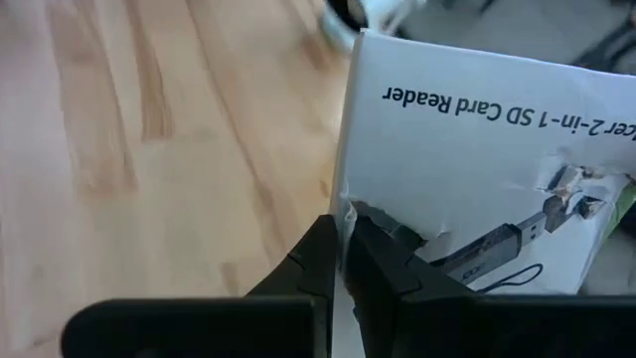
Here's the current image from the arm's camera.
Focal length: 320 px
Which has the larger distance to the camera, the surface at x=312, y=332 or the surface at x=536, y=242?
surface at x=536, y=242

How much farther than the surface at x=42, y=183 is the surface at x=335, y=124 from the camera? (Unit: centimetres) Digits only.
16.0

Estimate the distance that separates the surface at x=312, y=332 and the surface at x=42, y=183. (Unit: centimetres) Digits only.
29.5

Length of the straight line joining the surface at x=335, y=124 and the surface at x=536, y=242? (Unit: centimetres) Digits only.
30.8

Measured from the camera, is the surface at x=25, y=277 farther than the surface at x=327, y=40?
No

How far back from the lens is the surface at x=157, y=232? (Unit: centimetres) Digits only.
25.8

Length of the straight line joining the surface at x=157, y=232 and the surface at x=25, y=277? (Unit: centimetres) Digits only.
8.3

